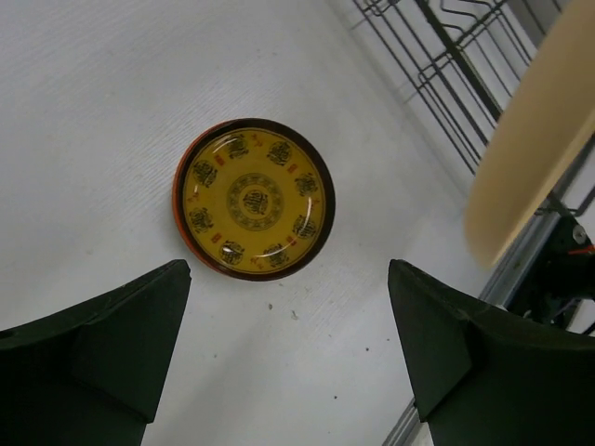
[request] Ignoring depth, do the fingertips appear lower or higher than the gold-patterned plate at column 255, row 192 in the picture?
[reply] lower
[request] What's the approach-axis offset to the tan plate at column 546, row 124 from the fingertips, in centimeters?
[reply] 1.5 centimeters
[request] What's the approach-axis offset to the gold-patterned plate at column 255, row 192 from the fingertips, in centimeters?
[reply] 16.2 centimeters
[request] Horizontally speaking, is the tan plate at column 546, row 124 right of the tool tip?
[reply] yes
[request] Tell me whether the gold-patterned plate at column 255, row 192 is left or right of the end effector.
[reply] left
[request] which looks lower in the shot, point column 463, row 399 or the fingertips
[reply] point column 463, row 399
